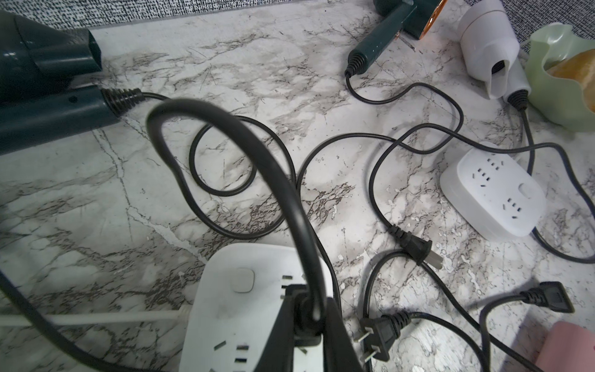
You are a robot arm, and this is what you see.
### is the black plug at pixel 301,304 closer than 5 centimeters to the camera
No.

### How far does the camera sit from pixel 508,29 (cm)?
32.0 centimeters.

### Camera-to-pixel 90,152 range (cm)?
18.9 centimeters.

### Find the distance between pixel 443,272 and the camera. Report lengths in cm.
21.0 centimeters.

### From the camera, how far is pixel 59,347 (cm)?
13.2 centimeters.

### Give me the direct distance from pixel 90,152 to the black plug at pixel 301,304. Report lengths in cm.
23.4 centimeters.

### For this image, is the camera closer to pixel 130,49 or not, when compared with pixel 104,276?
No.

